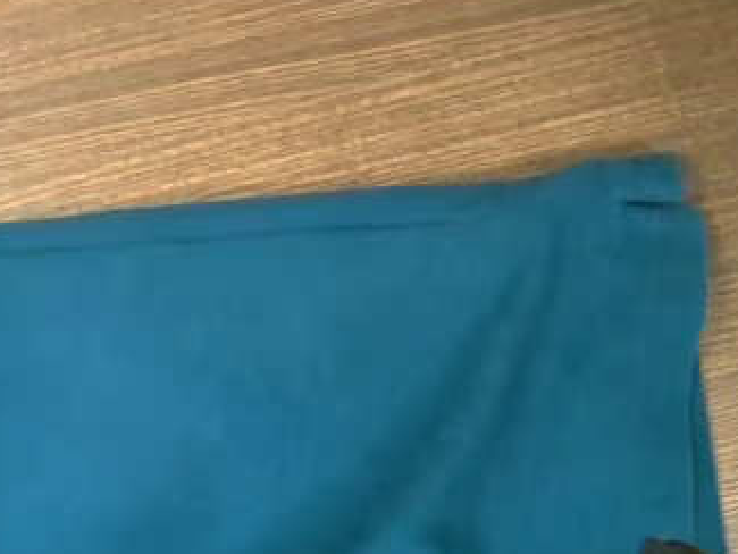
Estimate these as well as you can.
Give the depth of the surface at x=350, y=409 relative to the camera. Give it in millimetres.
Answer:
278 millimetres.
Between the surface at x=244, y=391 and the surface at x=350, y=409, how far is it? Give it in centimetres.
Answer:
4.2 centimetres.
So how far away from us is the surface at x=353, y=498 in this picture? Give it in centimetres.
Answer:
27.1 centimetres.
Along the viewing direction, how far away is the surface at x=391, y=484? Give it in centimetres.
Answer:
27.1 centimetres.
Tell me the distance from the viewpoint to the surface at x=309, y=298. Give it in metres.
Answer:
0.289 metres.
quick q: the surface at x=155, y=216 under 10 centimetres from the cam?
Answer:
No.
